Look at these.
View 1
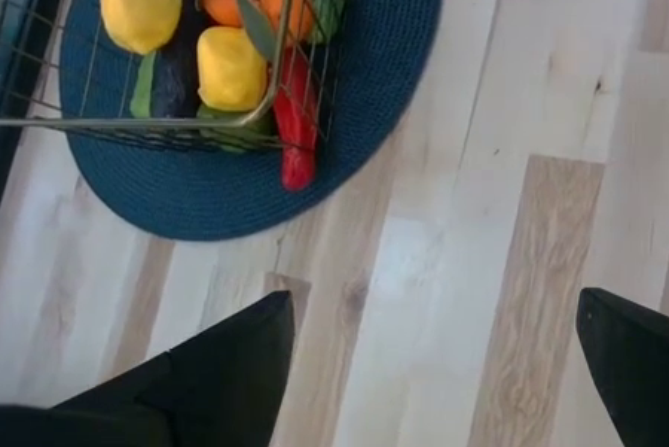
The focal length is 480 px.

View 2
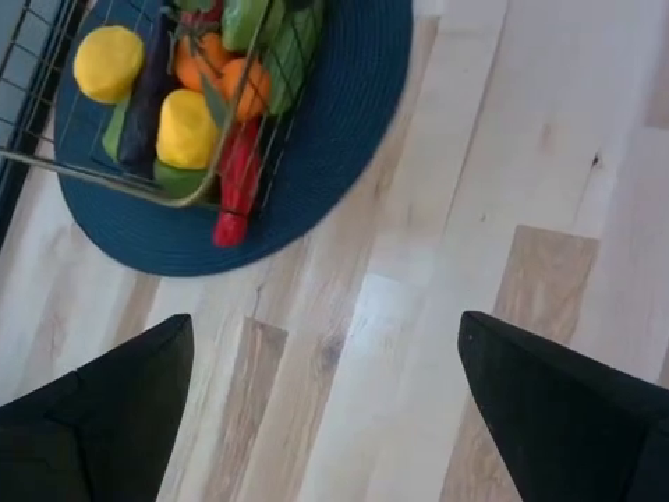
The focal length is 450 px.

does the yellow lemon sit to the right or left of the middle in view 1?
left
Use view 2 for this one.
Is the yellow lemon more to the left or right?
left
